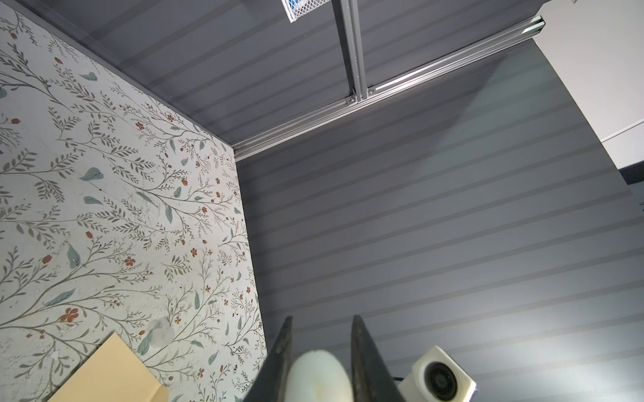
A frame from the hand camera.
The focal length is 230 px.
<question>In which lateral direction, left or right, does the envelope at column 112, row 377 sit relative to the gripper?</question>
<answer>left</answer>
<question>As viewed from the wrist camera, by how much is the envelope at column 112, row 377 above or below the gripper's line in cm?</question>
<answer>23.5 down</answer>
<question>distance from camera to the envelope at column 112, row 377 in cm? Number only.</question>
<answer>29.2</answer>
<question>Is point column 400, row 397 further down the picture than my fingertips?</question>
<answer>yes</answer>
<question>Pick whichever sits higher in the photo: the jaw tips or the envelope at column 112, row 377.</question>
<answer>the jaw tips</answer>
